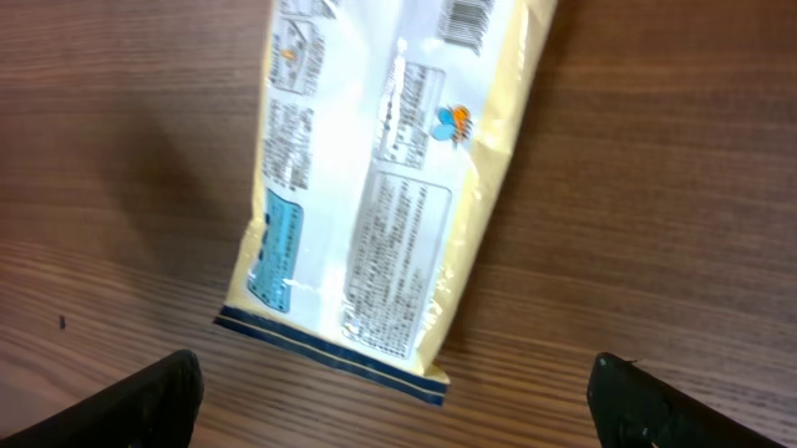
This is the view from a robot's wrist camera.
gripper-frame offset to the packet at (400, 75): 0.1 in to the right, 2.3 in up and 4.0 in forward
